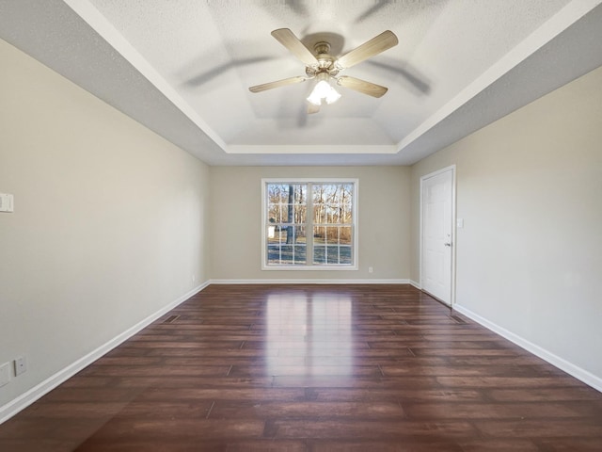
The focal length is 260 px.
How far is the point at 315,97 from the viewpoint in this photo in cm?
225

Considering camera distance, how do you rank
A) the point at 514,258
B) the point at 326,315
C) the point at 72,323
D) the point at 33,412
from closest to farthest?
the point at 33,412 < the point at 72,323 < the point at 514,258 < the point at 326,315

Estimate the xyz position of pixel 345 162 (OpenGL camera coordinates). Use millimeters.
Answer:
(819, 1164, -4809)

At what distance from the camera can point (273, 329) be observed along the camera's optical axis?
9.84 feet

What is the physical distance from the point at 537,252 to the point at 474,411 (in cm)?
161

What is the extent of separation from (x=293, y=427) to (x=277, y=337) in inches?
47.7

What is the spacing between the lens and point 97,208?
7.70ft

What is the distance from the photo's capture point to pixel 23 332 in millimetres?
1742

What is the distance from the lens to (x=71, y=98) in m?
2.10

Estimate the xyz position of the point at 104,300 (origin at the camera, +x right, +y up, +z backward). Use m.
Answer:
(-1.83, -0.70, -2.45)

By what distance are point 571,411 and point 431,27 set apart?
291 centimetres

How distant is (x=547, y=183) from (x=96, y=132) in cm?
405

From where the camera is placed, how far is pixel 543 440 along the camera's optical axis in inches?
58.7

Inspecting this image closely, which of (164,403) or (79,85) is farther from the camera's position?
(79,85)

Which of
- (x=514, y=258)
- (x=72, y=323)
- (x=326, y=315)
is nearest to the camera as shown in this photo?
(x=72, y=323)

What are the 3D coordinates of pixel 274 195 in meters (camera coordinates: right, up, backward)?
(-0.55, 0.62, -5.34)

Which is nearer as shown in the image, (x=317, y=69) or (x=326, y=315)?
(x=317, y=69)

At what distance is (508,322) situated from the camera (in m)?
2.76

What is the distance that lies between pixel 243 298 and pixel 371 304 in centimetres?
199

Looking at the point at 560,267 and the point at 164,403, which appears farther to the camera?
the point at 560,267

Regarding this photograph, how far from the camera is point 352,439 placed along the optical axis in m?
1.49

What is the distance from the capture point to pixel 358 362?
7.52 feet

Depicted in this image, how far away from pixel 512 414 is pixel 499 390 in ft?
0.84
